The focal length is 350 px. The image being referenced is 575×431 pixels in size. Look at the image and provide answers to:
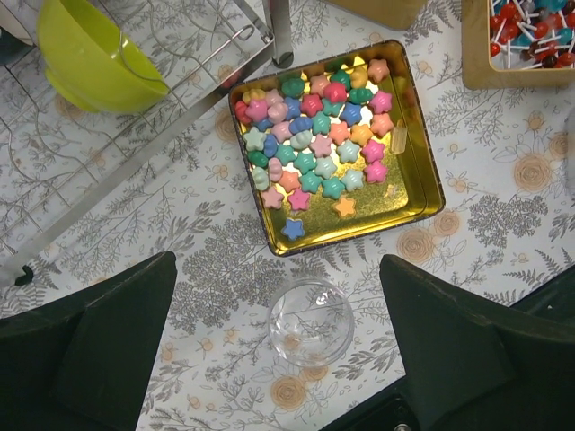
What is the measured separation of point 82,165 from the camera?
15.20 inches

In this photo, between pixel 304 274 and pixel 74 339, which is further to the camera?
pixel 304 274

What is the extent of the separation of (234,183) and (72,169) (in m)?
0.18

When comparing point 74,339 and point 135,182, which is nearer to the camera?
point 74,339

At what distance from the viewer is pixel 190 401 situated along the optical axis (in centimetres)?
39.7

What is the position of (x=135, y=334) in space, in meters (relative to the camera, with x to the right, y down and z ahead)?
(-0.046, 0.037, 0.111)

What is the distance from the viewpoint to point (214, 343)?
39.3 centimetres

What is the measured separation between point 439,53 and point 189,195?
310mm

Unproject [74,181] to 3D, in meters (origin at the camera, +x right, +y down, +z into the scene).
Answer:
(-0.231, -0.041, 0.391)

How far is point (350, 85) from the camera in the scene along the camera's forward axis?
1.183 feet

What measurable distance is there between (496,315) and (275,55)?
1.095 ft

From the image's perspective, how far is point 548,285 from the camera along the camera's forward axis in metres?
0.38

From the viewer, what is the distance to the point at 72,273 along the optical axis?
1.298 ft

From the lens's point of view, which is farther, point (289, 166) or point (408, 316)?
point (289, 166)

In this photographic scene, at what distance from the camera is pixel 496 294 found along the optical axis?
0.38 m

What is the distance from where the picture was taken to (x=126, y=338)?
0.10 m

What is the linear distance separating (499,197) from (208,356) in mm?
363

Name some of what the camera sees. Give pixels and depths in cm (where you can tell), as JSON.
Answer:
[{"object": "star candies", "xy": [314, 135], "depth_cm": 36.8}, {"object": "small clear cup", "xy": [310, 320]}, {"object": "green bowl", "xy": [91, 54], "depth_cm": 25.3}, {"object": "square gold tin", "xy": [422, 192], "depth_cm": 36.0}]
